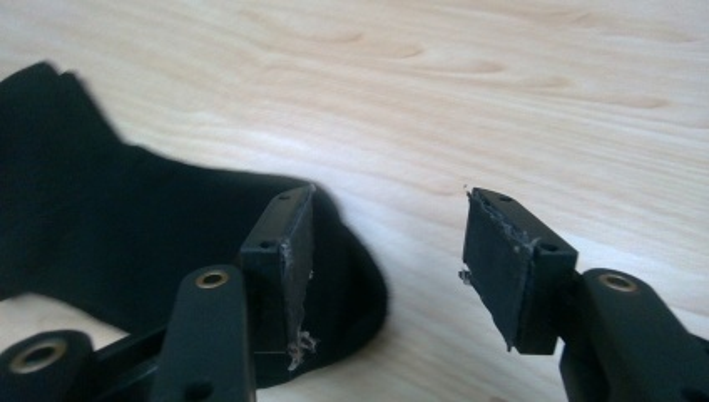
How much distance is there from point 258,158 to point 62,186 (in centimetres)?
10.6

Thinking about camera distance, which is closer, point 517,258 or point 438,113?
point 517,258

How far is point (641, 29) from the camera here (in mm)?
221

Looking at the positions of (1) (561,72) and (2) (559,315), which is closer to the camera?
(2) (559,315)

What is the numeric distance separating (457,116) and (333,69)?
8.3 centimetres

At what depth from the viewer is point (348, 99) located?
21.3 centimetres

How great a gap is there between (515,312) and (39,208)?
0.228 m

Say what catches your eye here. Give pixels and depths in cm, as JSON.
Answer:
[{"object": "sock", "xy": [126, 233], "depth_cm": 17.6}]

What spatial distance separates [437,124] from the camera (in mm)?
198

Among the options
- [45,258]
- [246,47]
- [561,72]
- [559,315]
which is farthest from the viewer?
[246,47]

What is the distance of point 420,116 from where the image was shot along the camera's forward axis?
202mm

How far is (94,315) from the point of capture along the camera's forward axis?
0.517ft

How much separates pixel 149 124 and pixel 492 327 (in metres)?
0.215

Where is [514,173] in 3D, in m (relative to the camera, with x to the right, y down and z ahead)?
(0.079, -0.013, 0.178)

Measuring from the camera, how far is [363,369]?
14.0 centimetres

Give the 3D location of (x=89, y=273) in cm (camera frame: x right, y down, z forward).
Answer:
(-12.3, 3.4, 16.8)

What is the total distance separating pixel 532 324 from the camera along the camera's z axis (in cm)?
7.5

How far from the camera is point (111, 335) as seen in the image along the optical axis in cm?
15.0
